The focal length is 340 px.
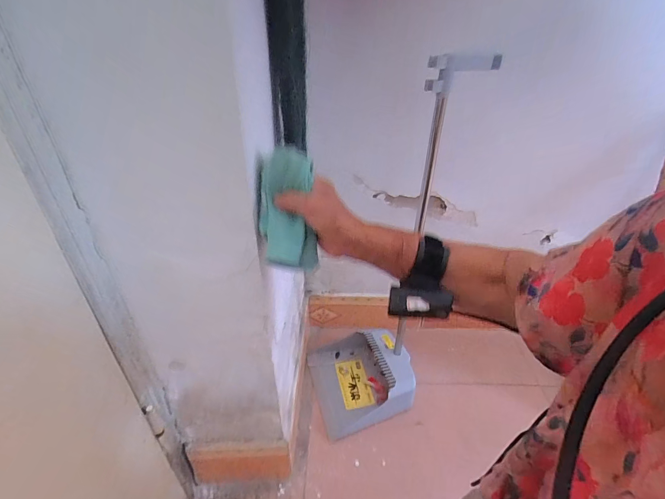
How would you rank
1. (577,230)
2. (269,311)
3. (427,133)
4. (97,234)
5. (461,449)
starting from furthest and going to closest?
1. (577,230)
2. (461,449)
3. (427,133)
4. (269,311)
5. (97,234)

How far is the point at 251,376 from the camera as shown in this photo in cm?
55.9

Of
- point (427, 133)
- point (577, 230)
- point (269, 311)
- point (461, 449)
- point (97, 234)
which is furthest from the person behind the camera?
point (577, 230)

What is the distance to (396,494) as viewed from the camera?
0.718 m

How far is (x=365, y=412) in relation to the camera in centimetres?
81.2

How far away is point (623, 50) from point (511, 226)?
42.1 centimetres

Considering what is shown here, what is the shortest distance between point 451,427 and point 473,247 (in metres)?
0.609

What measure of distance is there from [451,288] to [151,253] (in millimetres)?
368

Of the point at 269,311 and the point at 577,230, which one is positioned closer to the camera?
the point at 269,311

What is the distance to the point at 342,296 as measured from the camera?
1.006 m

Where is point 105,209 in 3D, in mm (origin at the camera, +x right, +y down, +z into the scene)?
(-266, -47, 417)

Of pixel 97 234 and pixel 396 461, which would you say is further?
pixel 396 461

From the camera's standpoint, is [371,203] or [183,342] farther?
[371,203]

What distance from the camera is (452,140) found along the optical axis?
2.249 feet

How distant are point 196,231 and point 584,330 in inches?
16.55

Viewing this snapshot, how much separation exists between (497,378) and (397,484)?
0.369m

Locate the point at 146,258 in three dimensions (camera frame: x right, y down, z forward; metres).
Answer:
(-0.233, 0.011, 0.445)

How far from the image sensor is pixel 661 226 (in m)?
0.186

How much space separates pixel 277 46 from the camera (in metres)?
0.470

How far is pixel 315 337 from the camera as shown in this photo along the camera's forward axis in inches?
41.67

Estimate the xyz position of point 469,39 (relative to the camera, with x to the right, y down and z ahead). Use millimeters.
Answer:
(200, -306, 488)

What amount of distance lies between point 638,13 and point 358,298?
2.729ft

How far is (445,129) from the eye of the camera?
2.147 feet
